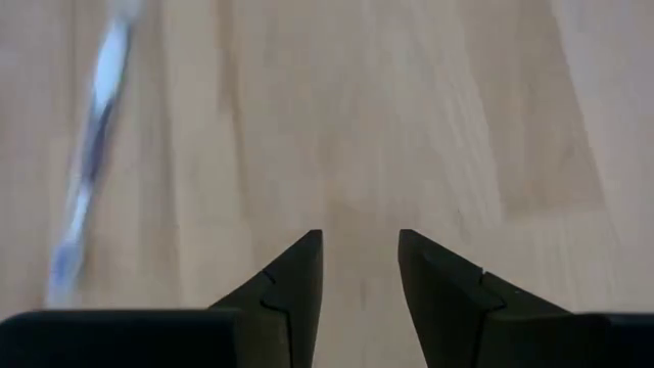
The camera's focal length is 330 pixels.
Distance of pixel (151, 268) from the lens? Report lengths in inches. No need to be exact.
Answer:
8in.
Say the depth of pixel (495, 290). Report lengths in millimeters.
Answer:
65mm.
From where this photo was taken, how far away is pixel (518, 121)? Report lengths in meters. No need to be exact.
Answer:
0.18m.
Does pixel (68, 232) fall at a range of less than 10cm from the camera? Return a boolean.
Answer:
False
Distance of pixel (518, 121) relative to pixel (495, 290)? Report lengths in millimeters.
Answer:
144mm.
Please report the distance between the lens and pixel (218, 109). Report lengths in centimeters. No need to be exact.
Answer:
21cm.
